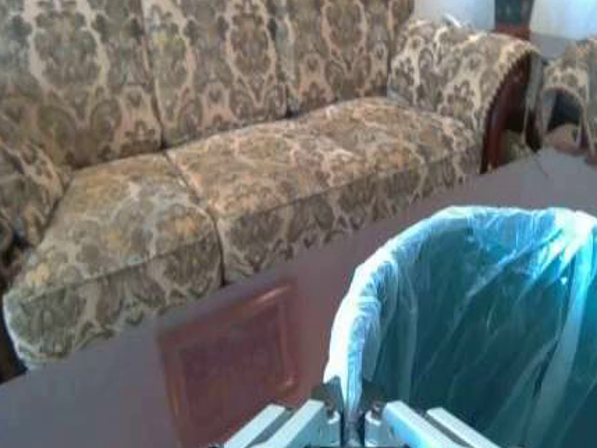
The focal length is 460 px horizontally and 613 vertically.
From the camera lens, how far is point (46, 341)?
1.119 metres

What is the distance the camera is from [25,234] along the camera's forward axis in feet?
3.859

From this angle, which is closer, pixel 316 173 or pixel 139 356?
pixel 139 356

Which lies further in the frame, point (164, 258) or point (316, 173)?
point (316, 173)

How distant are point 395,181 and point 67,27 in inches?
45.05

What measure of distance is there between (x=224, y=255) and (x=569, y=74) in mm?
1368

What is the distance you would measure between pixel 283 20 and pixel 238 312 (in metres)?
1.251

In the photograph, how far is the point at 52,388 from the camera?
0.759m

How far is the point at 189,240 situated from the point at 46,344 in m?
0.389

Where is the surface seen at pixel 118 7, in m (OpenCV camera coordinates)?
(-0.613, -0.555, 1.605)

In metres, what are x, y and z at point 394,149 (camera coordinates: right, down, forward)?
(0.339, -0.196, 1.587)

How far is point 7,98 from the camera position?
1.462 meters

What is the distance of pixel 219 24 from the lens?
1764 mm

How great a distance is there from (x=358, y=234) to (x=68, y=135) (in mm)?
1037

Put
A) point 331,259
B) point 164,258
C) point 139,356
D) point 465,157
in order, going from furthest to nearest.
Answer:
point 465,157 > point 164,258 > point 331,259 > point 139,356

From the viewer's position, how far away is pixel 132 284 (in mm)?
1189

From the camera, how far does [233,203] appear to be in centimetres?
132.9

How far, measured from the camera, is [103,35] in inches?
62.37

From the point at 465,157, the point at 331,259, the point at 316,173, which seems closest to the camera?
the point at 331,259

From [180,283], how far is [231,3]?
930mm

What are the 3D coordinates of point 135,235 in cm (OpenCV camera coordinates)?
(-42.6, 2.4, 121.3)

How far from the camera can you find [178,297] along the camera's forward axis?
1.244m

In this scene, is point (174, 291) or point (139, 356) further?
point (174, 291)
